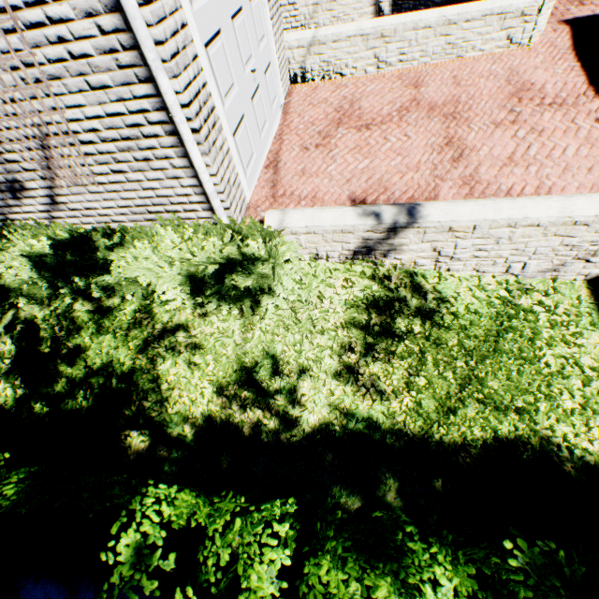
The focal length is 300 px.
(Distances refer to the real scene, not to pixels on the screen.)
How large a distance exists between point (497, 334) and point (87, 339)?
530cm

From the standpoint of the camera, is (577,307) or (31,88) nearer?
(31,88)

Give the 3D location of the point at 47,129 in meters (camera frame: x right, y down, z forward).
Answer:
(-2.64, -1.78, 3.14)

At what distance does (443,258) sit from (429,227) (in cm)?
59

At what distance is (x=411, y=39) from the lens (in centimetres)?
601

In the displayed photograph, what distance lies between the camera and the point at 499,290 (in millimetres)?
3873

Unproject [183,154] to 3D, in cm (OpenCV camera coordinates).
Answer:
(-124, -155, 321)

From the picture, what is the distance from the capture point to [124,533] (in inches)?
76.2

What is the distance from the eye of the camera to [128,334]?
3.97m

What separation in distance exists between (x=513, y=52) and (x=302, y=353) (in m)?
7.33

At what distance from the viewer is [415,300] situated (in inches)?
153

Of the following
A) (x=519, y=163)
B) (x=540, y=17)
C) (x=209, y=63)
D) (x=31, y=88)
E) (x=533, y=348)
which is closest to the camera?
(x=31, y=88)

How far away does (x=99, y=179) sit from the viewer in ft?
11.8

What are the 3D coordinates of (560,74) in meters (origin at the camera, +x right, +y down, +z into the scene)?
(4.75, -4.10, 5.45)

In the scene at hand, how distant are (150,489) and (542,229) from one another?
454cm

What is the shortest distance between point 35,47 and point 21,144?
3.92 feet

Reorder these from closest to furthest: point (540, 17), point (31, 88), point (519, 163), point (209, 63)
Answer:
1. point (31, 88)
2. point (209, 63)
3. point (519, 163)
4. point (540, 17)

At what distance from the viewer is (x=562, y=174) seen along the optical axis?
178 inches

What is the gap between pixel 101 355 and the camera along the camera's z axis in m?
3.99

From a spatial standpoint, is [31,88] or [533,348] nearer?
[31,88]

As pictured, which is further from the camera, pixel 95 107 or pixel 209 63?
pixel 209 63

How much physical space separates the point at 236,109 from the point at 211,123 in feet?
3.39

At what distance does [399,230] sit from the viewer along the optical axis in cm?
362
